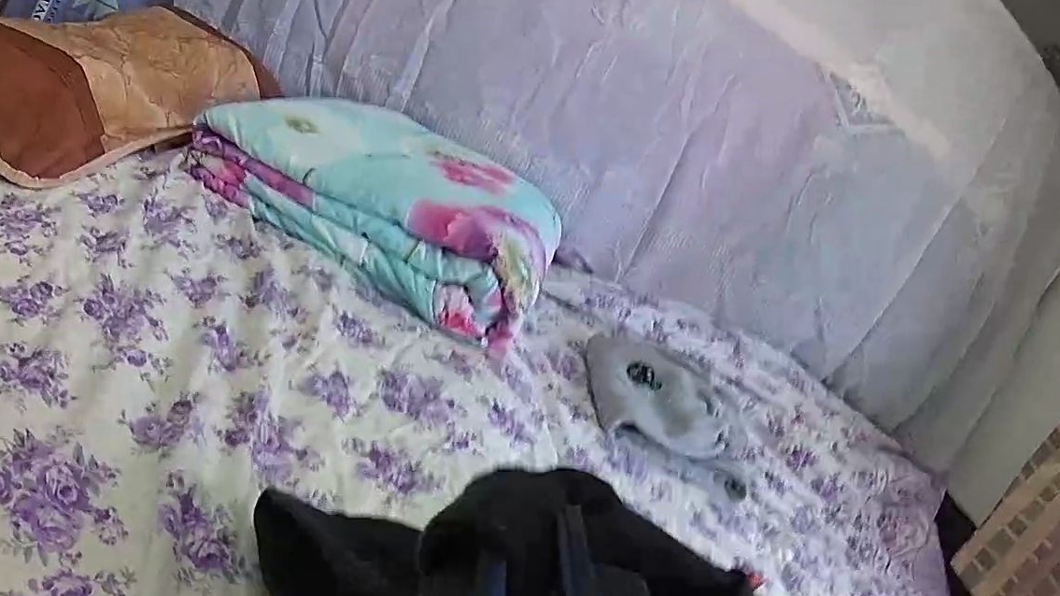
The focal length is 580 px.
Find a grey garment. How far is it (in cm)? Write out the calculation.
Pixel: (647, 390)
Opposite edges: (586, 364), (741, 446)
Apparent span = sqrt((741 - 586)**2 + (446 - 364)**2) = 175 px
Actual span ~ 24.0 cm
Distance from the camera = focal length * actual span / apparent span = 580 * 24.0 / 175 = 79.5 cm
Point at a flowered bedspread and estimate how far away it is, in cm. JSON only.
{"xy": [46, 404], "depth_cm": 22.4}
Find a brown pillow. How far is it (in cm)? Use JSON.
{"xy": [149, 87], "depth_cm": 49.4}
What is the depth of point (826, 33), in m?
0.802
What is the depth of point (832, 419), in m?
0.986
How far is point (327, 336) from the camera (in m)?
0.449
